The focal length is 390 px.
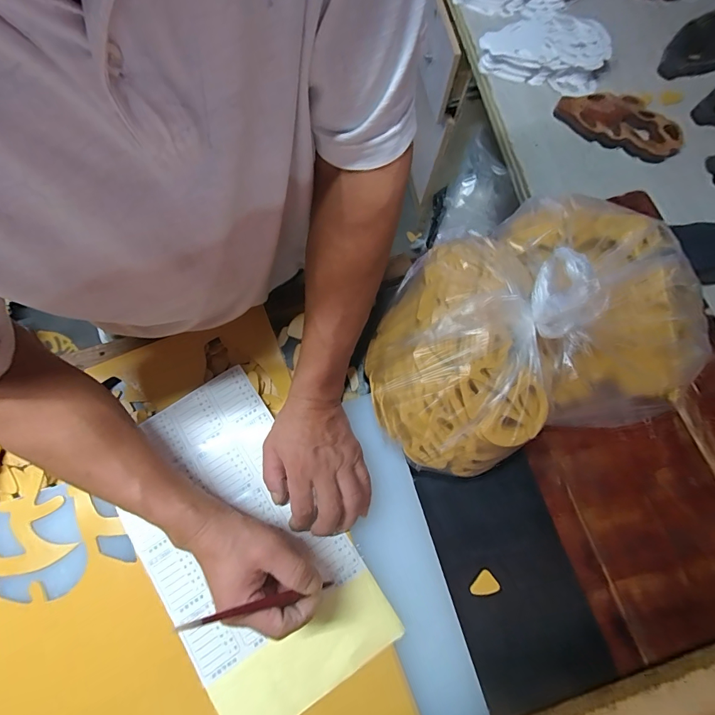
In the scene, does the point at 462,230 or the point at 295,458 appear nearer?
the point at 295,458

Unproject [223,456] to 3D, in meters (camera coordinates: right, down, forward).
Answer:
(-0.159, 0.117, 0.443)

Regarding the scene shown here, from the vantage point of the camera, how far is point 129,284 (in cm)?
28.7

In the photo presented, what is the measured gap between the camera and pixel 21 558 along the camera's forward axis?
404 mm

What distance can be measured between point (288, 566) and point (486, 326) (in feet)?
0.967

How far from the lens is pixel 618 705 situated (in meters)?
0.354

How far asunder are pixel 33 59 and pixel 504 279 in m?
0.402

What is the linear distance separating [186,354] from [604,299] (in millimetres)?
477

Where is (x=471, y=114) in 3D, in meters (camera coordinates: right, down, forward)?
(0.301, -0.648, 1.065)

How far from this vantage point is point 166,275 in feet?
0.973

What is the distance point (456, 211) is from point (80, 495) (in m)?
1.114

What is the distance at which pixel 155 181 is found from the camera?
0.764 ft

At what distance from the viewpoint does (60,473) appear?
319 millimetres

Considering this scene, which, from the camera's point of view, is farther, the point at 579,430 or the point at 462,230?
the point at 462,230

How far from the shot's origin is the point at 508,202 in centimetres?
109.9

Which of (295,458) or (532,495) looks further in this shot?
(532,495)

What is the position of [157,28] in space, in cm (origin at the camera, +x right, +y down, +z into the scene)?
(-9.2, -15.1, 17.4)

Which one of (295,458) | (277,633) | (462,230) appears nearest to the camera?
(277,633)

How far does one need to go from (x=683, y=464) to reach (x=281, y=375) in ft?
1.638

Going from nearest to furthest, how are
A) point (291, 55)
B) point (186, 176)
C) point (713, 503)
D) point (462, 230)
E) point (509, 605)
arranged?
point (291, 55)
point (186, 176)
point (509, 605)
point (713, 503)
point (462, 230)

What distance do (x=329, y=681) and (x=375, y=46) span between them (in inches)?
21.32

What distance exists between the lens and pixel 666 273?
45.2 cm

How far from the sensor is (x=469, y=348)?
406 mm
